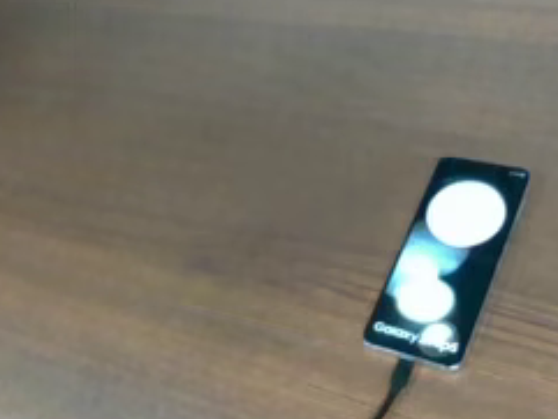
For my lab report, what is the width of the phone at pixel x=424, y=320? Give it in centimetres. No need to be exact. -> 7
